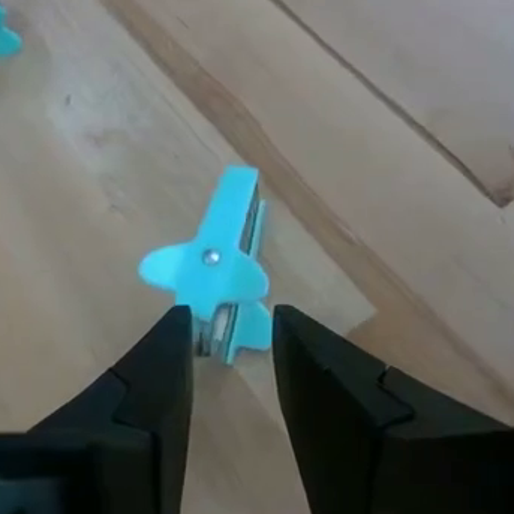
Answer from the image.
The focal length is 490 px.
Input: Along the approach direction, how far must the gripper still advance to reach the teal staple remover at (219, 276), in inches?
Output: 1.2 in.
